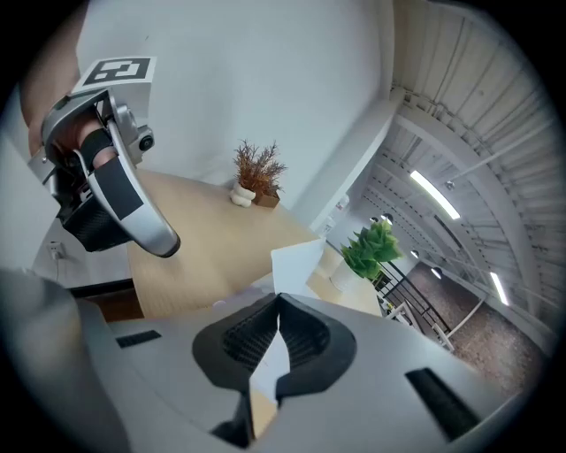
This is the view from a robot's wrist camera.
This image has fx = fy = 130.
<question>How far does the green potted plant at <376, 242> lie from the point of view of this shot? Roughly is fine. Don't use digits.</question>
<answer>thirty-seven centimetres</answer>
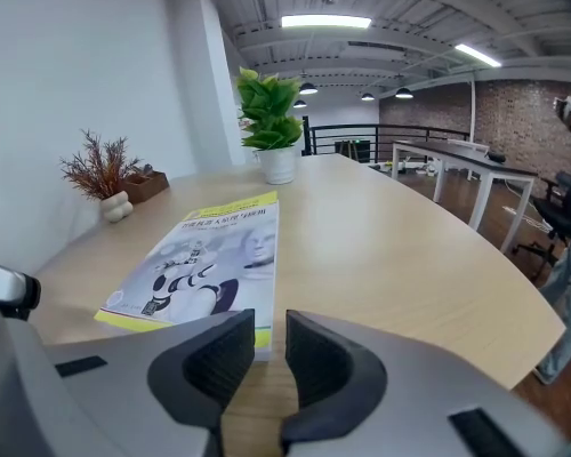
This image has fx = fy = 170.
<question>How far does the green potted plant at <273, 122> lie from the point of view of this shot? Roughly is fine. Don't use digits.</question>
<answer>thirty-eight centimetres</answer>
